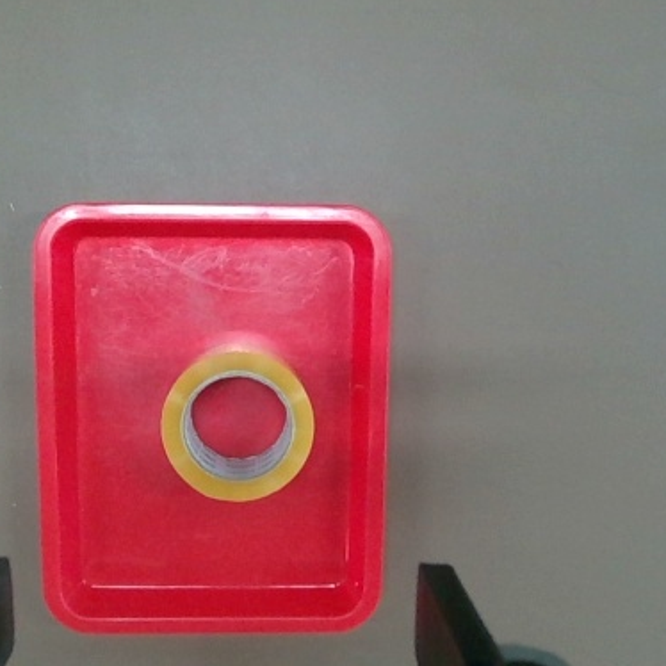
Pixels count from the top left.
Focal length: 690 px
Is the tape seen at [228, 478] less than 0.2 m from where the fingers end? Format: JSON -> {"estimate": false}
